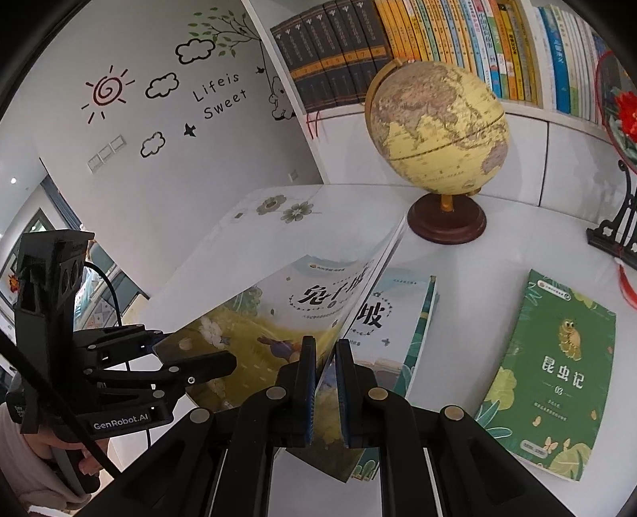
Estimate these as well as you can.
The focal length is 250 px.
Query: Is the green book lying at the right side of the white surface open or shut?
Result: The green book is shut.
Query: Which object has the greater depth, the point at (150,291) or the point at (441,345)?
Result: the point at (150,291)
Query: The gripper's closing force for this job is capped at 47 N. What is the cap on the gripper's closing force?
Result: The closing force is capped at 47 N.
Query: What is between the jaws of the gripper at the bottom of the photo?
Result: A thin book or booklet
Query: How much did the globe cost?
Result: The photo can't tell us what the globe cost.
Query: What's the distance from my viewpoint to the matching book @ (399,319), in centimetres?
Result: 23.3 centimetres
